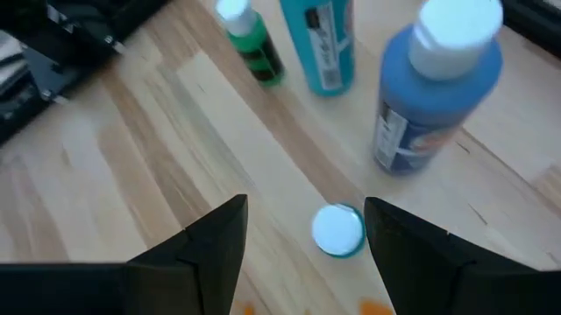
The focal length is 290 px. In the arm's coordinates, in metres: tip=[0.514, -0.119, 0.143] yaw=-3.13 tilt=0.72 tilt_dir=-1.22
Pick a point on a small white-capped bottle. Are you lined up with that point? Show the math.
Small white-capped bottle: pixel (338, 231)
Where the gripper would land, going straight down: (327, 221)
Gap right in the picture ≈ 0.005 m
Gap up in the picture ≈ -0.005 m
Picture right, in the arm's axes = (cos(yaw), sin(yaw)) = (cos(-3.13), sin(-3.13)) = (-1.000, -0.012)
Picture up, in the arm's axes = (-sin(yaw), cos(yaw)) = (0.012, -1.000)
Move = gap right × picture right + gap up × picture up = 0.005 × (-1.000, -0.012) + (-0.005) × (0.012, -1.000) = (-0.005, 0.005) m
New position = tip + move = (0.514, -0.119) + (-0.005, 0.005) = (0.509, -0.114) m
Distance to move = √((-0.005)² + 0.005²) = 0.007 m
Lined up (within 0.02 m)? 0.007 < 0.02, so yes
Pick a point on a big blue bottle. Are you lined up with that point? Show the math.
Big blue bottle: pixel (435, 96)
Where the gripper would land, going straight down: (327, 221)
Gap right in the picture ≈ 0.054 m
Gap up in the picture ≈ 0.048 m
Picture right, in the arm's axes = (cos(yaw), sin(yaw)) = (cos(-3.13), sin(-3.13)) = (-1.000, -0.012)
Picture up, in the arm's axes = (-sin(yaw), cos(yaw)) = (0.012, -1.000)
Move = gap right × picture right + gap up × picture up = 0.054 × (-1.000, -0.012) + 0.048 × (0.012, -1.000) = (-0.053, -0.049) m
New position = tip + move = (0.514, -0.119) + (-0.053, -0.049) = (0.461, -0.168) m
Distance to move = √((-0.053)² + (-0.049)²) = 0.072 m
Lined up (within 0.02 m)? 0.072 ≥ 0.02, so no
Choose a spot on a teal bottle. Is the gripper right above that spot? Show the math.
Teal bottle: pixel (317, 44)
Where the gripper would land, going straight down: (327, 221)
Gap right in the picture ≈ -0.003 m
Gap up in the picture ≈ 0.129 m
Picture right, in the arm's axes = (cos(yaw), sin(yaw)) = (cos(-3.13), sin(-3.13)) = (-1.000, -0.012)
Picture up, in the arm's axes = (-sin(yaw), cos(yaw)) = (0.012, -1.000)
Move = gap right × picture right + gap up × picture up = -0.003 × (-1.000, -0.012) + 0.129 × (0.012, -1.000) = (0.005, -0.129) m
New position = tip + move = (0.514, -0.119) + (0.005, -0.129) = (0.519, -0.248) m
Distance to move = √(0.005² + (-0.129)²) = 0.129 m
Lined up (within 0.02 m)? 0.129 ≥ 0.02, so no
